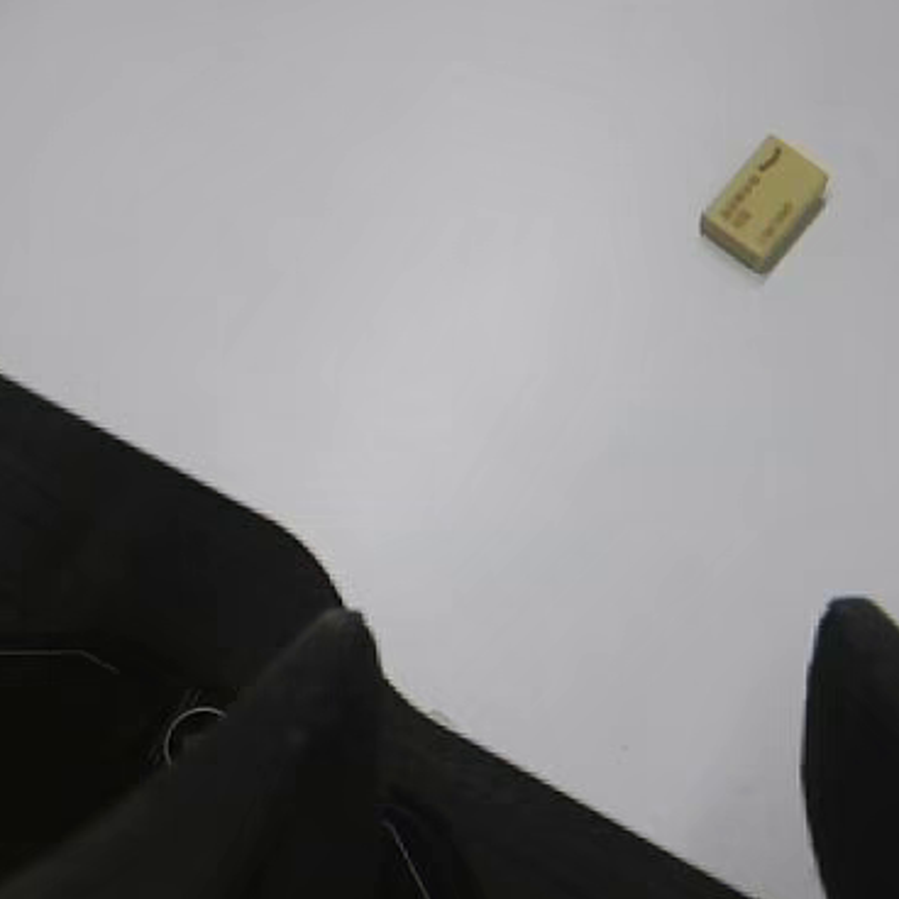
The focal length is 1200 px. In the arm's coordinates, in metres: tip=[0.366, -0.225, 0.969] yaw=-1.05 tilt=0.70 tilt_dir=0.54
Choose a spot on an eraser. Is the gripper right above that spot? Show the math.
Eraser: pixel (773, 196)
Going straight down, the gripper lands at: (602, 749)
Offset right in the picture: about 0.049 m
Offset up in the picture: about 0.146 m
Picture right, in the arm's axes = (cos(yaw), sin(yaw)) = (cos(-1.05), sin(-1.05)) = (0.498, -0.867)
Picture up, in the arm's axes = (-sin(yaw), cos(yaw)) = (0.867, 0.498)
Move = offset right * picture right + offset up * picture up = 0.049 * (0.498, -0.867) + 0.146 * (0.867, 0.498) = (0.151, 0.030) m
New position = tip + move = (0.366, -0.225) + (0.151, 0.030) = (0.517, -0.195) m
Length of the move = sqrt(0.151^2 + 0.030^2) = 0.154 m
Lined up (within 0.02 m)? 0.154 >= 0.02, so no
